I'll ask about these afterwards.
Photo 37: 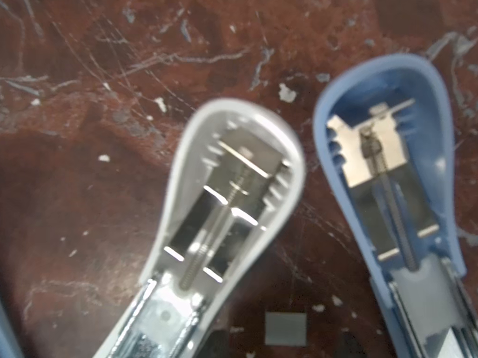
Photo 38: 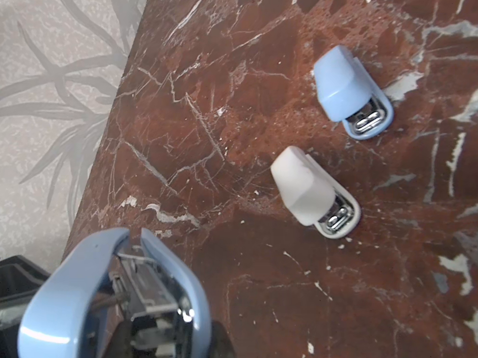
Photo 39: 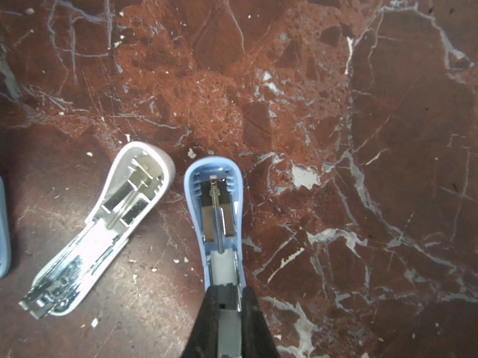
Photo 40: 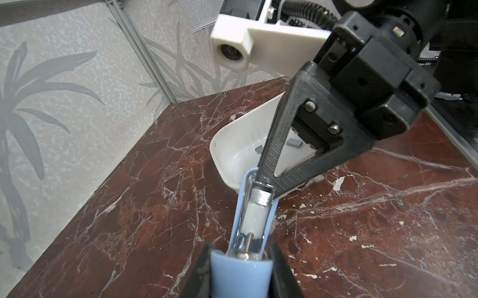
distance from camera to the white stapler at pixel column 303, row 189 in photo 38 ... 20.4 cm
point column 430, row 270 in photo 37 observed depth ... 7.8 cm
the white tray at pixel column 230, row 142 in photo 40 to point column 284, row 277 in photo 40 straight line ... 30.3 cm
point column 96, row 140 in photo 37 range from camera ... 11.3 cm
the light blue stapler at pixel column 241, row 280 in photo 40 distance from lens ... 6.8 cm
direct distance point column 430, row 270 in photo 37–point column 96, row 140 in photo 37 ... 11.0 cm
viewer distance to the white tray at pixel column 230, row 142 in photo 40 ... 36.5 cm
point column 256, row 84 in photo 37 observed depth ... 10.3 cm
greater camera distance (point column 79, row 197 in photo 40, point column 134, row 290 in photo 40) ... point column 79, row 197 in photo 40
